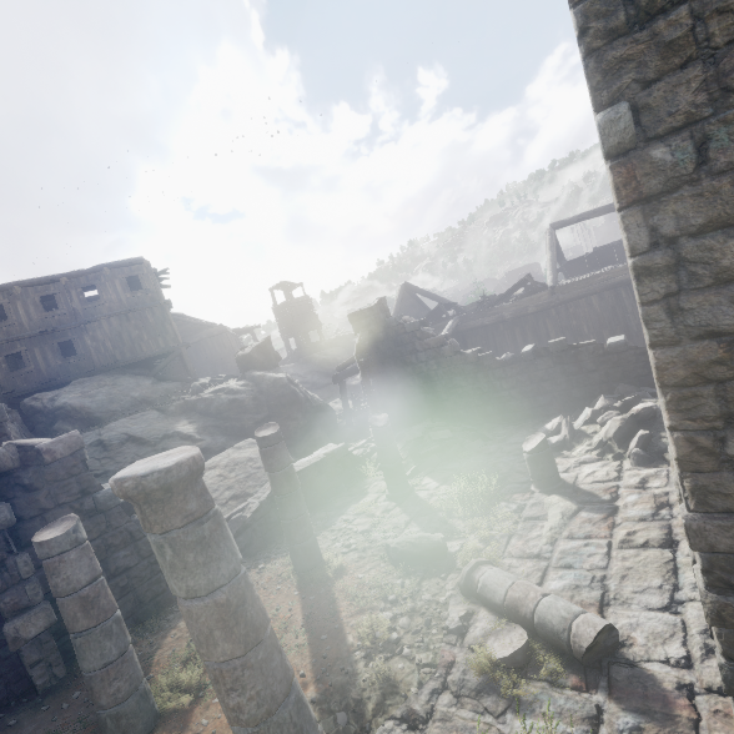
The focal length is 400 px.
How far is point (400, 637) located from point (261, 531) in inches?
217

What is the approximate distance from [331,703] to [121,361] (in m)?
23.2

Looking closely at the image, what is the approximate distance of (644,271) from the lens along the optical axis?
3.07 meters

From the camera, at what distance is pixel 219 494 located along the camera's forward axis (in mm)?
12468

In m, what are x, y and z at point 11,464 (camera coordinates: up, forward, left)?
(-1.64, 6.48, 5.94)

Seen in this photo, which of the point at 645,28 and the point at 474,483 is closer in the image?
the point at 645,28

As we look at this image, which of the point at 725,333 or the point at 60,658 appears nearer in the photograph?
the point at 725,333

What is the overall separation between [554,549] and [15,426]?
788 inches

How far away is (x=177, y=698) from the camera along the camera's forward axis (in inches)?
216

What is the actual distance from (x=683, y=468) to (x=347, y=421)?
20.2 metres

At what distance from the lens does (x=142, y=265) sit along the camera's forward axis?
24.1 meters

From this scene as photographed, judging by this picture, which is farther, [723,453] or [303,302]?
[303,302]

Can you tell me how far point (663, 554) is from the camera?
5.82 meters

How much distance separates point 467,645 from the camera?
17.4 feet

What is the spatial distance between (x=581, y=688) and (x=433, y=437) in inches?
345

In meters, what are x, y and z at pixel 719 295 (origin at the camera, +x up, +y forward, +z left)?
(0.50, 2.88, -2.47)

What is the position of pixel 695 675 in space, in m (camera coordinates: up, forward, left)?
(-3.19, 4.22, -3.39)

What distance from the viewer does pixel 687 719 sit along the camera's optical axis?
3.88 meters

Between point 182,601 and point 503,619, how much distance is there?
15.6 feet

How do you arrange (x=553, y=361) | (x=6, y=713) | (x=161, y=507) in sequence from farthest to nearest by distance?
(x=553, y=361) > (x=6, y=713) > (x=161, y=507)

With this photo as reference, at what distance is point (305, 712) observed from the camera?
304 cm

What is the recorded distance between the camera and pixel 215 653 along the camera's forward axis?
107 inches

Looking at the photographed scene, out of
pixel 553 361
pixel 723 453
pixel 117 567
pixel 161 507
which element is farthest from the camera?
pixel 553 361
